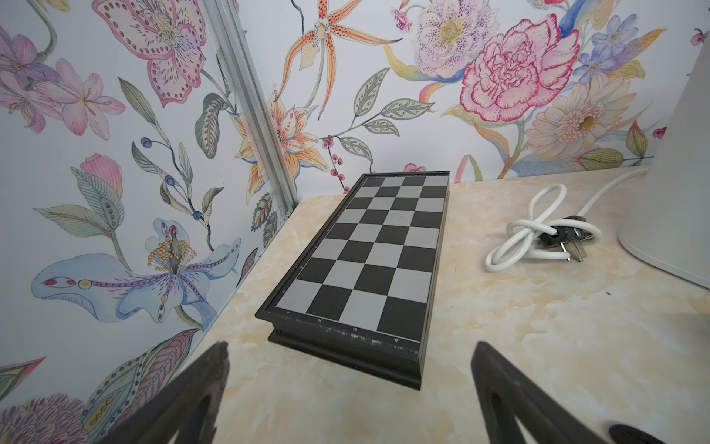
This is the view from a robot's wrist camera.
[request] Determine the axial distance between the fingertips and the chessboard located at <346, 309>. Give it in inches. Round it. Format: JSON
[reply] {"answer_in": 4}
